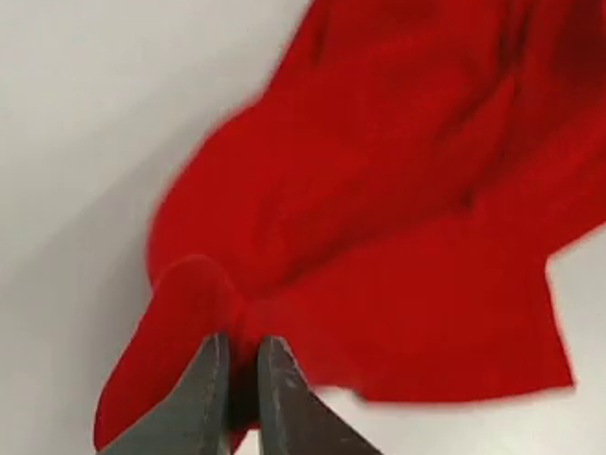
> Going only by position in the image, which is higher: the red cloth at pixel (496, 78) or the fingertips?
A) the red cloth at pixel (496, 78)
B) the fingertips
A)
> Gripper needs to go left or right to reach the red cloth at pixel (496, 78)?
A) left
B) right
B)
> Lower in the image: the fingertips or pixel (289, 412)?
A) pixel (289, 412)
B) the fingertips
A)
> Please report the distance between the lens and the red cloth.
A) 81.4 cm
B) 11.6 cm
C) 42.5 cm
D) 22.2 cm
C)
